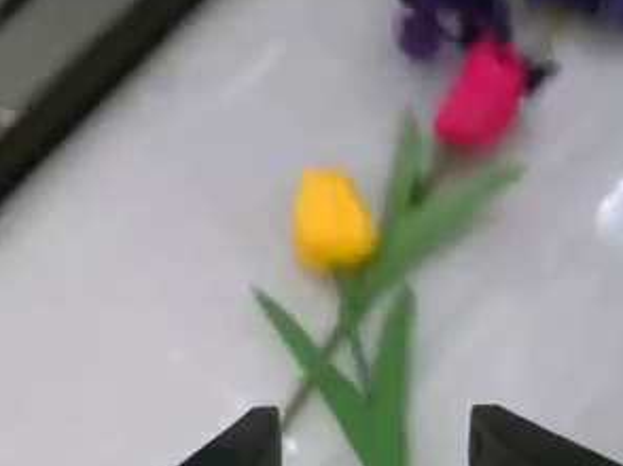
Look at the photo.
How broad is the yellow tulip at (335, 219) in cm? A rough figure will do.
approximately 3 cm

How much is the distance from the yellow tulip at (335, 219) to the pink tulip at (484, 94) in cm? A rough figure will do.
approximately 8 cm

